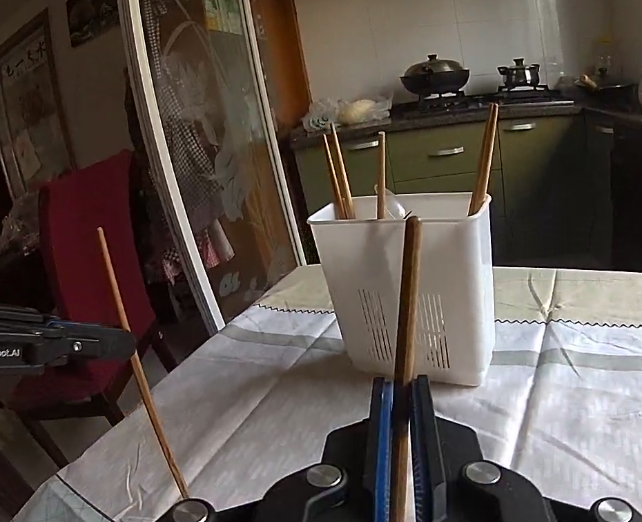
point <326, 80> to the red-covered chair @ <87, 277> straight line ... 1.651 metres.
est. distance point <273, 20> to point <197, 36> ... 0.900 metres.
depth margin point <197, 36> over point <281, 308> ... 0.520 metres.
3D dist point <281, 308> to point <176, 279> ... 1.051 metres.
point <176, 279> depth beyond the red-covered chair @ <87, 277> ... 0.482 metres.
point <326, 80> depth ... 2.165 metres.
